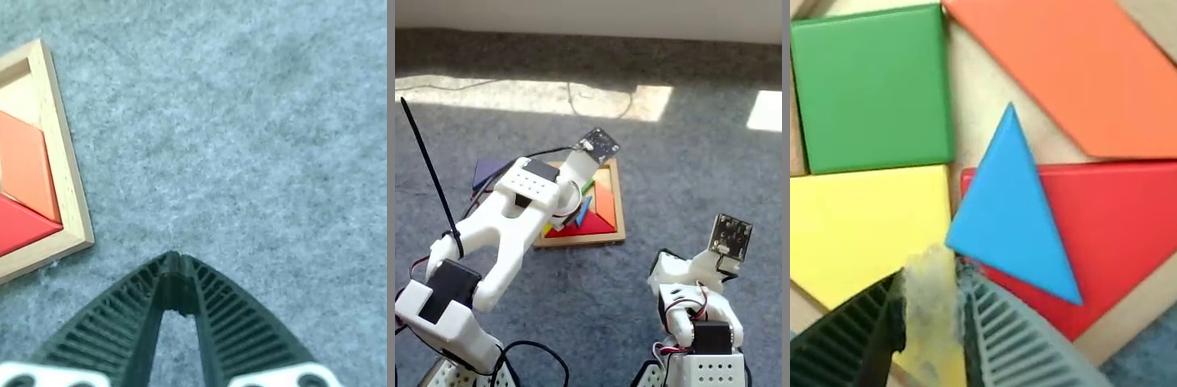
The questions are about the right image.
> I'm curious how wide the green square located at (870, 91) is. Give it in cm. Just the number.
3.6
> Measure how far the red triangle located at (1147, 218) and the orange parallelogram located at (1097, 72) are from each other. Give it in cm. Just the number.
3.5
